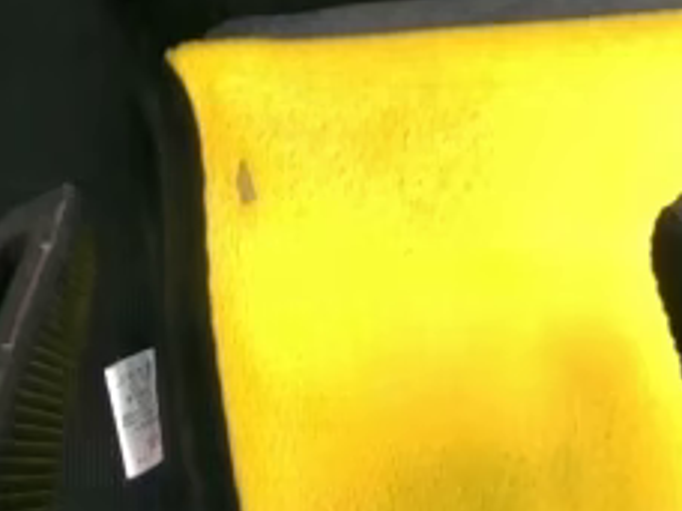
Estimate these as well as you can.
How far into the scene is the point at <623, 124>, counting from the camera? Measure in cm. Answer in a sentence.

The distance from the camera to the point at <623, 124> is 21.3 cm.

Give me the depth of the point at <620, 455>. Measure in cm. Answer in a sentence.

The point at <620, 455> appears at a camera distance of 20.6 cm.

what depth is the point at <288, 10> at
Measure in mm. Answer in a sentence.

The distance between the lens and the point at <288, 10> is 225 mm.

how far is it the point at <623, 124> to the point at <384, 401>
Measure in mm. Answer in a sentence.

The point at <623, 124> and the point at <384, 401> sit about 80 mm from each other.

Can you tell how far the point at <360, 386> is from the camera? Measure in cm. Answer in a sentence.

In this image, the depth of the point at <360, 386> is roughly 19.8 cm.

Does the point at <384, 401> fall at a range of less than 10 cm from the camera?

Nope.

